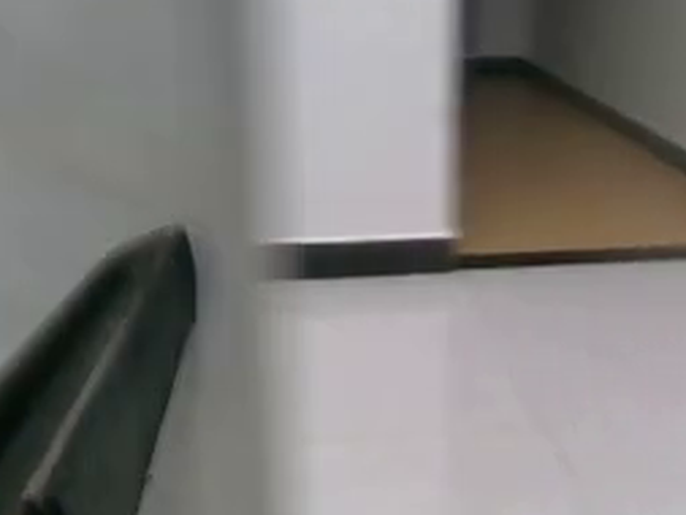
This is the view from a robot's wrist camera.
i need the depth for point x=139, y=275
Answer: Maybe 11.9 centimeters.
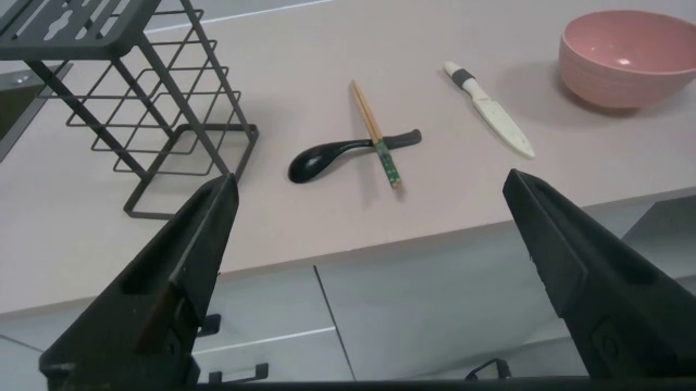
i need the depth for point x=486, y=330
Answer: Maybe 70.3 centimeters.
